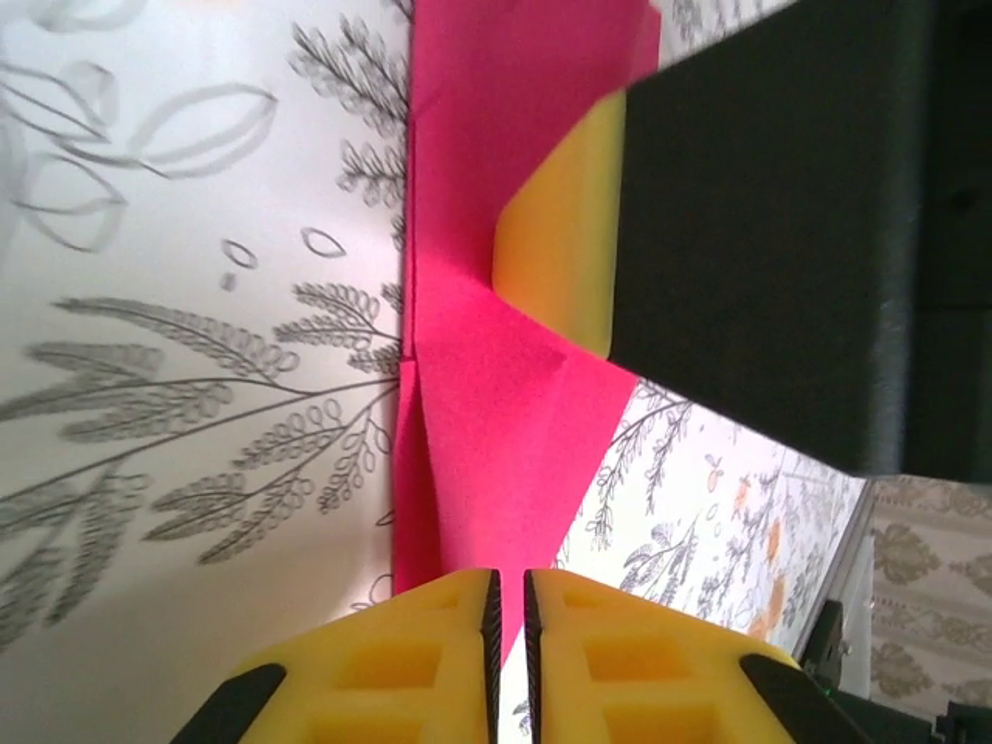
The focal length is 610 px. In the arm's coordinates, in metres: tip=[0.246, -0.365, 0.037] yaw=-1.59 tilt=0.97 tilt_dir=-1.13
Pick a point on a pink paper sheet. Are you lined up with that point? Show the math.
Pink paper sheet: pixel (512, 411)
Going straight down, the gripper lands at: (415, 563)
Offset right in the image: about 0.028 m
Offset up in the image: about 0.024 m
Image right, in the arm's axes = (cos(yaw), sin(yaw)) = (cos(-1.59), sin(-1.59)) = (-0.019, -1.000)
Image up, in the arm's axes = (-sin(yaw), cos(yaw)) = (1.000, -0.019)
Move = offset right * image right + offset up * image up = 0.028 * (-0.019, -1.000) + 0.024 * (1.000, -0.019) = (0.023, -0.028) m
Target = tip + move = (0.246, -0.365) + (0.023, -0.028) = (0.269, -0.393) m
Distance to move = sqrt(0.023^2 + (-0.028)^2) = 0.036 m
Lined up (within 0.02 m)? 0.036 >= 0.02, so no
